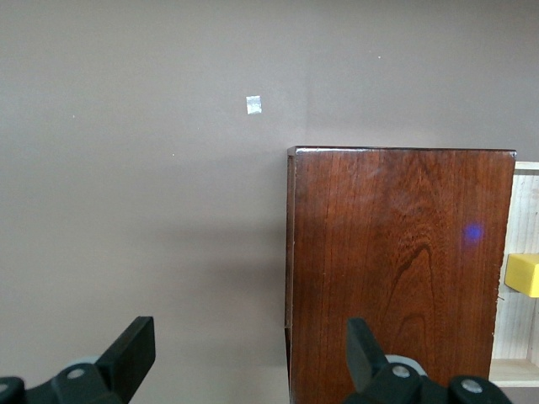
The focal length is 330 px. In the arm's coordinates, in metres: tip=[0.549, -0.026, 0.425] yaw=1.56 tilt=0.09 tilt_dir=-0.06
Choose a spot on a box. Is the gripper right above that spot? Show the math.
Box: pixel (396, 270)
Spot straight below the gripper: (267, 198)
Error right in the image ~ 0.158 m
Error up in the image ~ -0.058 m
Image right, in the arm's axes = (cos(yaw), sin(yaw)) = (cos(1.56), sin(1.56)) = (0.011, 1.000)
Image up, in the arm's axes = (-sin(yaw), cos(yaw)) = (-1.000, 0.011)
Move = error right * image right + error up * image up = 0.158 * (0.011, 1.000) + (-0.058) * (-1.000, 0.011) = (0.060, 0.157) m
Target = tip + move = (0.549, -0.026) + (0.060, 0.157) = (0.609, 0.131) m
Length of the move = sqrt(0.060**2 + 0.157**2) = 0.168 m
Lined up (within 0.02 m)? 0.168 >= 0.02, so no
